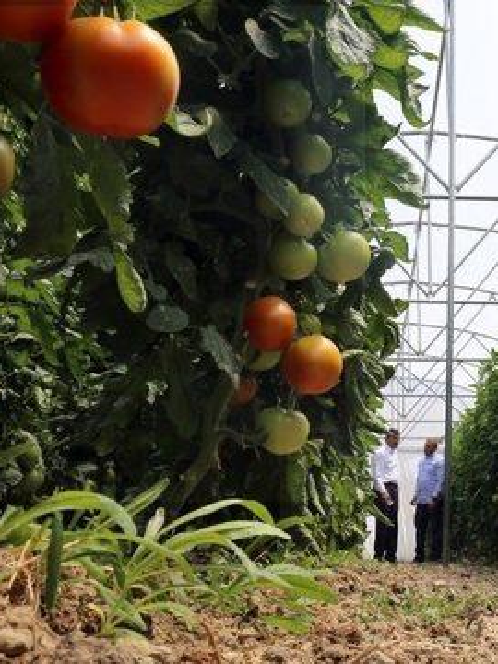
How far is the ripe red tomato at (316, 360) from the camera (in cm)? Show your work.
Endpoints: (281, 364), (344, 364)
True span ≈ 13.8 cm
Span in pixels = 344 - 281 = 63 px
Focal length ≈ 910 px
Distance = focal length × true span / span in pixels = 910 × 13.8 / 63 = 199.3 cm
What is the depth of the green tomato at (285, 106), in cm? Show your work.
Endpoints: (289, 78), (289, 128)
True span ≈ 10.4 cm
Span in pixels = 128 - 78 = 50 px
Distance = focal length × true span / span in pixels = 910 × 10.4 / 50 = 189.3 cm
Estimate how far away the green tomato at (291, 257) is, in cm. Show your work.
Endpoints: (270, 257), (318, 257)
True span ≈ 10.2 cm
Span in pixels = 318 - 270 = 48 px
Distance = focal length × true span / span in pixels = 910 × 10.2 / 48 = 193.4 cm
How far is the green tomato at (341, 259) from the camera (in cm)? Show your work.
Endpoints: (342, 229), (342, 284)
True span ≈ 12.6 cm
Span in pixels = 284 - 229 = 55 px
Distance = focal length × true span / span in pixels = 910 × 12.6 / 55 = 208.5 cm
